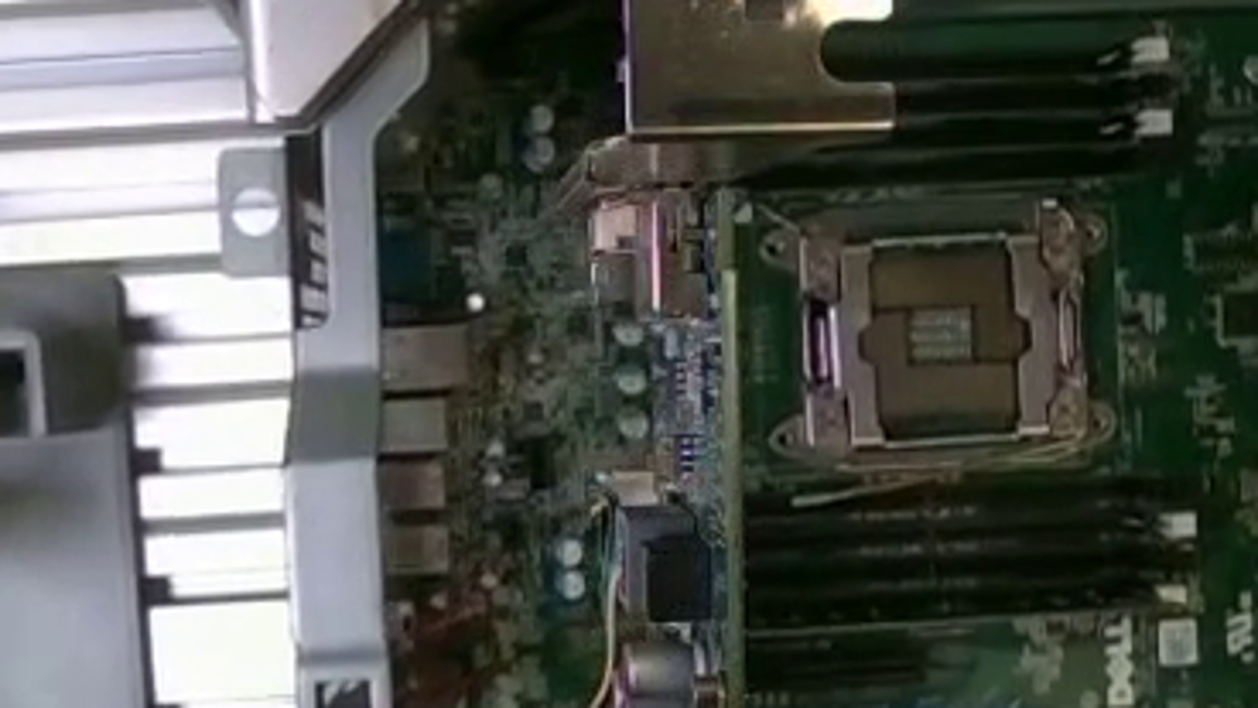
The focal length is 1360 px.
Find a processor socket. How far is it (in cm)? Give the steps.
Pixel: (941, 340)
Endpoints: (806, 334), (1083, 330)
Span in pixels = sqrt((1083 - 806)^2 + (334 - 330)^2) = 277 px
True span: about 8.1 cm
Depth = focal length * true span / span in pixels = 1360 * 8.1 / 277 = 39.8 cm
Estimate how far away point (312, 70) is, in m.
0.24
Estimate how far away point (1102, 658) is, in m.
0.40
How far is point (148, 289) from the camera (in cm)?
41.0
